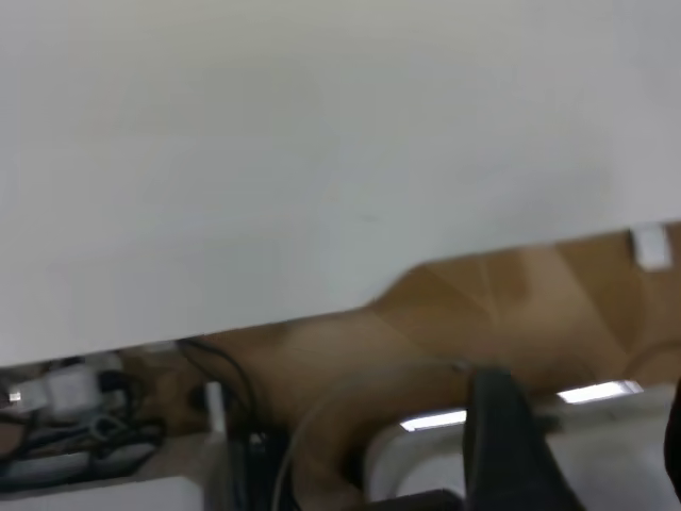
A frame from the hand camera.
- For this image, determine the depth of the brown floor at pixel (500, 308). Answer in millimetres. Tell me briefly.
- I'd estimate 1309 millimeters.
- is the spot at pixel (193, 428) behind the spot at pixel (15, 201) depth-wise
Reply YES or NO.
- YES
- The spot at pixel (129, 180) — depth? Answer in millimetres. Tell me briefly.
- Maybe 433 millimeters.
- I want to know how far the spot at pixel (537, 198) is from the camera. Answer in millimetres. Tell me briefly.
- The camera is 469 millimeters from the spot at pixel (537, 198).
